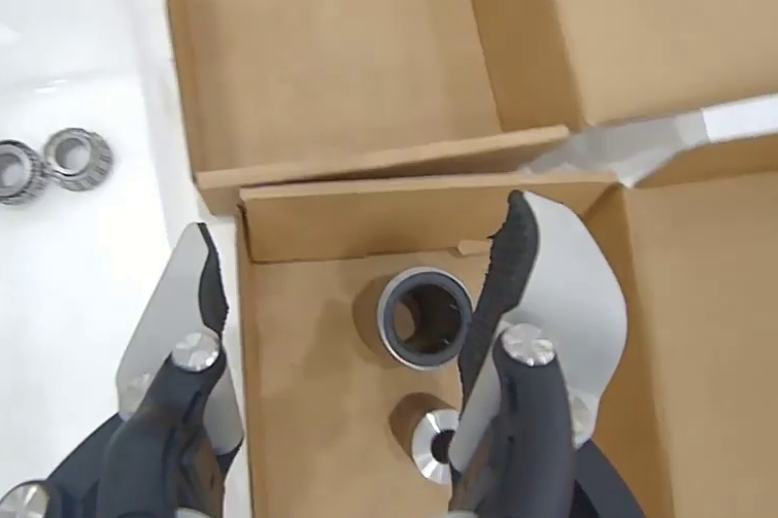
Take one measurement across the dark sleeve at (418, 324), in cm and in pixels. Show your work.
True size ≈ 4.9 cm
Edges: (405, 365), (437, 268)
Apparent size = √((437 − 405)² + (365 − 268)²) = 102 px
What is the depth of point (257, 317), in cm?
30.1
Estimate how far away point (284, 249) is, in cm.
29.0
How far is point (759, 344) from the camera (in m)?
0.22
